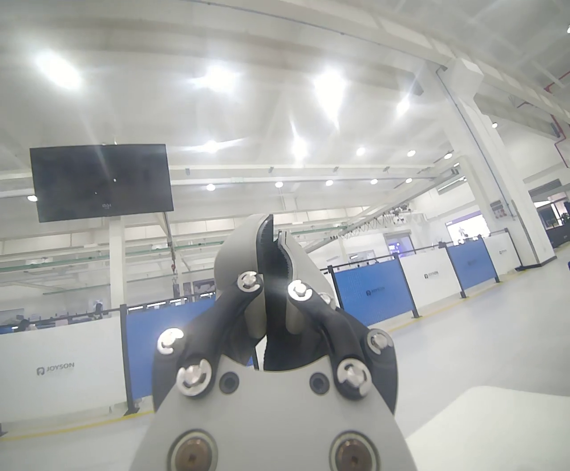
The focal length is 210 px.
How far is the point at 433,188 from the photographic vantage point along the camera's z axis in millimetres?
7081

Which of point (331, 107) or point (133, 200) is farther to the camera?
point (331, 107)

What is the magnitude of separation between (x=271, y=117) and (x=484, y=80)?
5.552 meters

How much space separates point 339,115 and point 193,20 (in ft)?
11.293

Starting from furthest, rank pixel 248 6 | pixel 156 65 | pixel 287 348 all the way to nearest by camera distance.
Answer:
pixel 156 65
pixel 248 6
pixel 287 348

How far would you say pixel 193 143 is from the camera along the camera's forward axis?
494.9 centimetres

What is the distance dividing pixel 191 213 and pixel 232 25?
4.698m

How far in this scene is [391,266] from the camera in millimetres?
3815

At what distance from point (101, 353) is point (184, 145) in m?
4.394

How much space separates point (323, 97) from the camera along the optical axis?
4590mm

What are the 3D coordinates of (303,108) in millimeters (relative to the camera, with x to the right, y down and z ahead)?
(621, -2857, 4722)

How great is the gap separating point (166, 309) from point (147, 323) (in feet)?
0.814

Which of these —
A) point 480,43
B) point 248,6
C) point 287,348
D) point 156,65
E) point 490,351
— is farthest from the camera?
point 480,43

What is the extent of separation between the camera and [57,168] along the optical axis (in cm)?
207.9

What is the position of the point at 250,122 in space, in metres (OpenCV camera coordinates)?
(-0.574, -2.545, 4.774)

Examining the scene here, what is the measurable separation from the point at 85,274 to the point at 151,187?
16.192 feet

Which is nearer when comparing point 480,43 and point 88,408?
point 88,408

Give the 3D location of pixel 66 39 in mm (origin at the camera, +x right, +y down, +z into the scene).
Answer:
(-3230, -3011, 2798)

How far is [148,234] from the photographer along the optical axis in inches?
263.08

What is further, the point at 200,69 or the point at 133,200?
the point at 200,69

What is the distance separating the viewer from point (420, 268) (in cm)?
401.3

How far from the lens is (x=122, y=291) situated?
8.013 ft

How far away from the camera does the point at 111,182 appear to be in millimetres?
2308
